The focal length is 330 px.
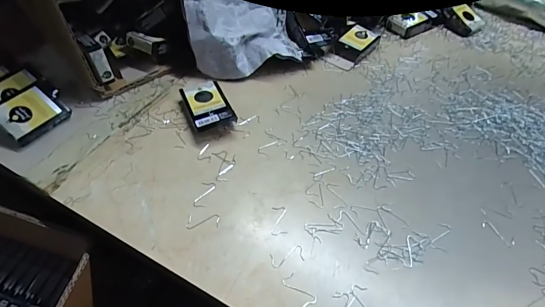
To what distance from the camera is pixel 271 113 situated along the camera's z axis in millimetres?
478

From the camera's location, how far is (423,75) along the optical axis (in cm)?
54.7

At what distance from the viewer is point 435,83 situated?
21.05 inches

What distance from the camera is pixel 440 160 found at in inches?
16.98

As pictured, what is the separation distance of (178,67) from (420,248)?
16.92 inches

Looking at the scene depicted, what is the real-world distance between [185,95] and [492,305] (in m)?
0.428

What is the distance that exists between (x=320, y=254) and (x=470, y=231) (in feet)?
0.558

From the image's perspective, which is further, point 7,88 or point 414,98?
point 414,98

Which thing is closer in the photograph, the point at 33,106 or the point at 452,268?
the point at 452,268

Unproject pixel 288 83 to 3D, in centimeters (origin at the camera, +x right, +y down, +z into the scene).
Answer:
(2.6, -11.0, 52.6)

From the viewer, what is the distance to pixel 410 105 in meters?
0.500

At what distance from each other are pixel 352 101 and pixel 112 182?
34.3cm

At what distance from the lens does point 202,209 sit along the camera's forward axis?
1.233ft

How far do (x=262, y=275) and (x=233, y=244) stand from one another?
0.146 ft

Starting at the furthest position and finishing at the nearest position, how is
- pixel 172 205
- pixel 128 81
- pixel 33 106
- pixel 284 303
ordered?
pixel 128 81
pixel 33 106
pixel 172 205
pixel 284 303

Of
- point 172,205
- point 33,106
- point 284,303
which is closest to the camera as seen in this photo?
point 284,303

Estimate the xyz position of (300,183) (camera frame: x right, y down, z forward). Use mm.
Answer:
(34, 36, 401)

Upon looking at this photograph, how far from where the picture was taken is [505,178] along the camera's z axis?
1.363 ft

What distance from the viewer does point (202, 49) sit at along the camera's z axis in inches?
19.64

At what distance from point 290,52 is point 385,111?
0.565 ft

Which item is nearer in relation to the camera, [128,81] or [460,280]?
[460,280]

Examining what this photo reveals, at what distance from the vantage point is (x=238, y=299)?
314mm

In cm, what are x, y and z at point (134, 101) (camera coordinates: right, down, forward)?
(-20.1, -7.6, 48.9)
